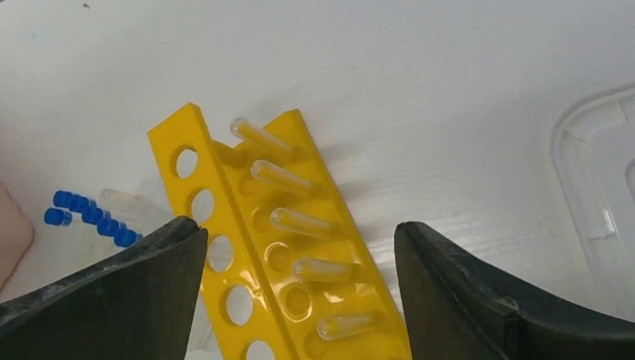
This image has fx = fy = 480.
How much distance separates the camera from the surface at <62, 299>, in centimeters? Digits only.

7.9

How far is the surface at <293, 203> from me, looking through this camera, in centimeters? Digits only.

33.2

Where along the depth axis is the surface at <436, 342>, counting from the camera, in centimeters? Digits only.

10.7

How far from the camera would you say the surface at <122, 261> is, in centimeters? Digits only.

10.1

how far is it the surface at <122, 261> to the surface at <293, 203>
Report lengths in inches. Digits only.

9.1

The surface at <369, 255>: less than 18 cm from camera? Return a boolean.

False

